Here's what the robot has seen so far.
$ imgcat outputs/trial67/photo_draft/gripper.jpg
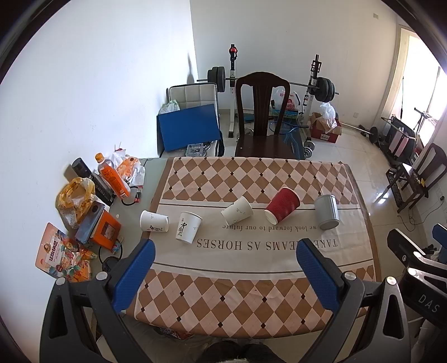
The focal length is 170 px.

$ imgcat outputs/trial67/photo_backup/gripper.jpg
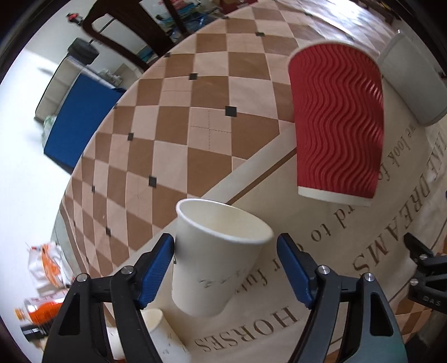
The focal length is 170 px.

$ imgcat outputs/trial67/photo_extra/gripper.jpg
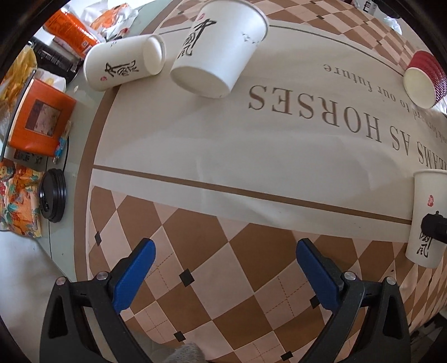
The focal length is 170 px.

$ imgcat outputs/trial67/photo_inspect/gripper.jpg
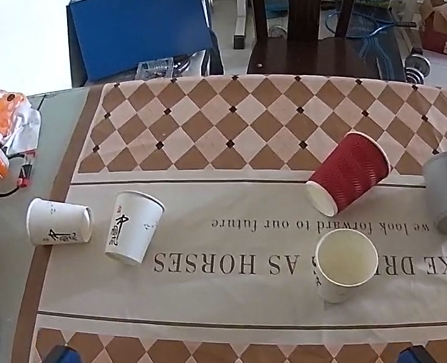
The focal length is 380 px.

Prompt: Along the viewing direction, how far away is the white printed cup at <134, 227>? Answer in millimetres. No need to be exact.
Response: 516mm

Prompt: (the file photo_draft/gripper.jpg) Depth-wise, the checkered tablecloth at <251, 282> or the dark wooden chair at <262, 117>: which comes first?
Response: the checkered tablecloth

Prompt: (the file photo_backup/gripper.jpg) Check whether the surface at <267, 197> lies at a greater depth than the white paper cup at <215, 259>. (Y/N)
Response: Y

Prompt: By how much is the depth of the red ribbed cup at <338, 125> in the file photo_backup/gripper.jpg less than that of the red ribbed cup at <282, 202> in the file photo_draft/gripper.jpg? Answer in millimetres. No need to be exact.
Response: 461mm

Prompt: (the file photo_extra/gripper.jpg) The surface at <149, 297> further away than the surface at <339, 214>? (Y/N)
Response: Y

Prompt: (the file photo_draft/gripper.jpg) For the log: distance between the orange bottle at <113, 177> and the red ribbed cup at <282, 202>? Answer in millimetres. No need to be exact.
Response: 628mm

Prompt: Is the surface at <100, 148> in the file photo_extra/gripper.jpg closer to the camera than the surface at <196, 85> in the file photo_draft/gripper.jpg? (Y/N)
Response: Y

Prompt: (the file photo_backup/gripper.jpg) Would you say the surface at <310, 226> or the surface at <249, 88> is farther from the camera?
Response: the surface at <249, 88>

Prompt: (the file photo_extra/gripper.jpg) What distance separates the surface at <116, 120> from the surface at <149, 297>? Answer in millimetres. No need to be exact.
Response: 214mm

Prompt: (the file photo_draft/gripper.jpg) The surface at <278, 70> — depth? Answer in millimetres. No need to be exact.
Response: 1893mm

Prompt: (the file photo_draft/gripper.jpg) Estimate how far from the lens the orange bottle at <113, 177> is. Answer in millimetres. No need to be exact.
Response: 565mm

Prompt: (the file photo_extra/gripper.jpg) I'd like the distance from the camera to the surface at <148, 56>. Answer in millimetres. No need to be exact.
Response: 135mm

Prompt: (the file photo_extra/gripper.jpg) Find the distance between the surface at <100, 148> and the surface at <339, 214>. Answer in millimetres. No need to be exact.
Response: 272mm

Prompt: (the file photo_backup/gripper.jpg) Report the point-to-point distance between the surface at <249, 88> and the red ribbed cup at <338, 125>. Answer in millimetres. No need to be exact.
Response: 127mm

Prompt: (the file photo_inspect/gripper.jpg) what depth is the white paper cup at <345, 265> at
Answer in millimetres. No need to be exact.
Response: 442mm

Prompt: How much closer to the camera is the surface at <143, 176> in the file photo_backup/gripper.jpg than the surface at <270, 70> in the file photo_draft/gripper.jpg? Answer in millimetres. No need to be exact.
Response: 1708mm

